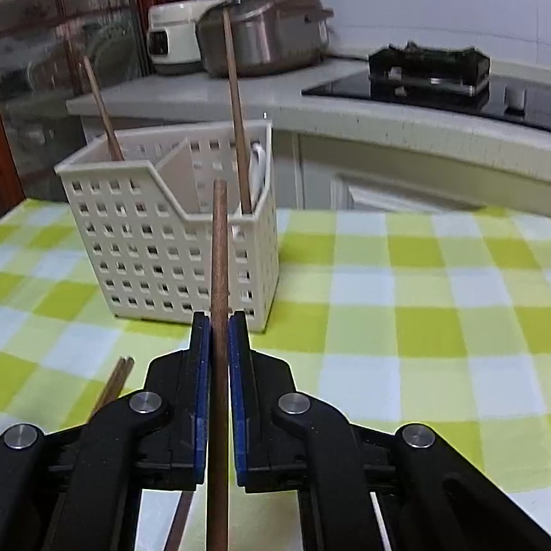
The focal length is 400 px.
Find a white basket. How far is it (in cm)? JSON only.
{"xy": [141, 211], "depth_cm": 27.9}
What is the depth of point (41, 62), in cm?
114.5
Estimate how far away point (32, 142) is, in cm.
120.0
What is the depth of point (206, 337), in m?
0.11
